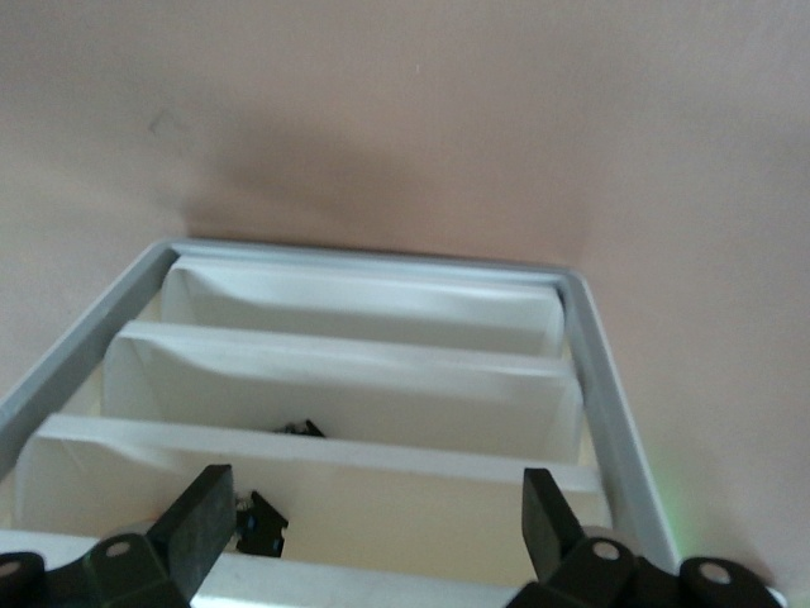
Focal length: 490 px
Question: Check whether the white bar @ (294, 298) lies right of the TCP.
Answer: no

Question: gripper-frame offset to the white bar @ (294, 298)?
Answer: 2.6 inches to the left / 2.2 inches up / 6.7 inches forward

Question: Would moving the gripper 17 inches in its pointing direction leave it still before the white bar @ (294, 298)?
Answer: no

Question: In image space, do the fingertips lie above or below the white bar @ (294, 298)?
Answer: below

